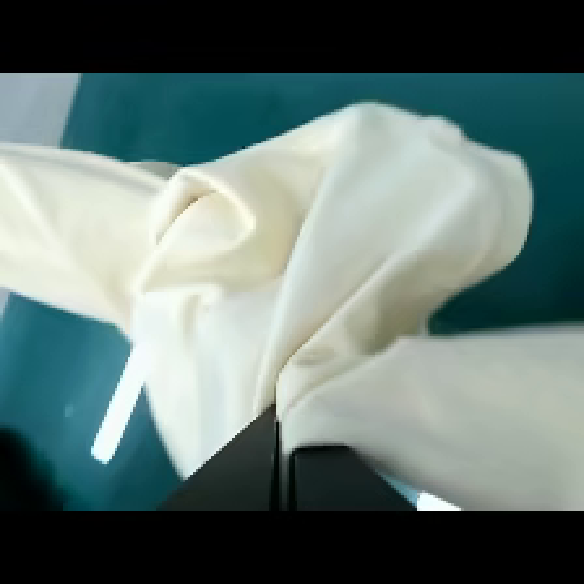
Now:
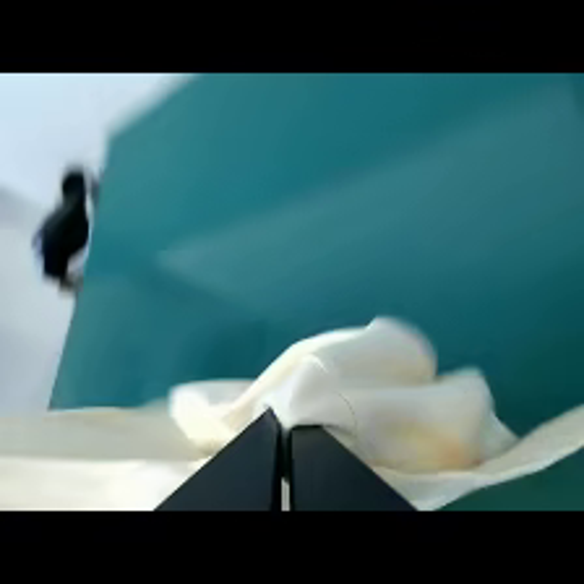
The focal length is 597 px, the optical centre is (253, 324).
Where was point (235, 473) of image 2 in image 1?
on the gripper
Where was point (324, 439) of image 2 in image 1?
on the gripper
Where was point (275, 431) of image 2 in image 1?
on the gripper
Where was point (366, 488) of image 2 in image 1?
on the gripper
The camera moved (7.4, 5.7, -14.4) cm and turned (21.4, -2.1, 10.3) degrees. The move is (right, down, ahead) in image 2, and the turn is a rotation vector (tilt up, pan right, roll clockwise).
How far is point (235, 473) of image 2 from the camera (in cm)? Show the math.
Same point in image 1: it moves with the camera, so can't triangulate
Estimated depth ~ 12.2 cm
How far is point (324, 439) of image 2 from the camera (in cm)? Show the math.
Same point in image 1: it moves with the camera, so can't triangulate
Estimated depth ~ 13.8 cm
